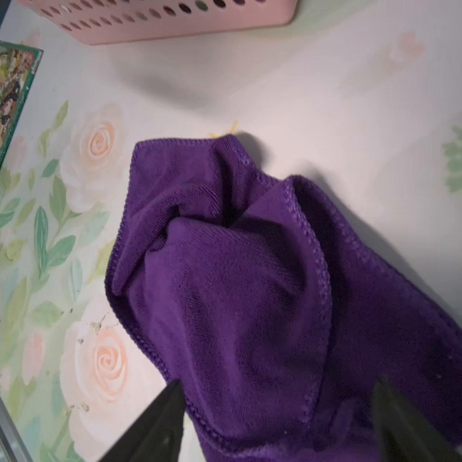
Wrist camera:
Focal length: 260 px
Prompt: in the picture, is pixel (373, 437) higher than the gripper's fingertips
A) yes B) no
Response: B) no

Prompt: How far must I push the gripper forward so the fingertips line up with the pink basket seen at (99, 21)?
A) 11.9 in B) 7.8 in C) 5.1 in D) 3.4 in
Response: B) 7.8 in

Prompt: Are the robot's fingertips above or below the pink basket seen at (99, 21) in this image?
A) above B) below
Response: B) below

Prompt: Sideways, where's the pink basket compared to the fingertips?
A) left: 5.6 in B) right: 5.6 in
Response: A) left: 5.6 in

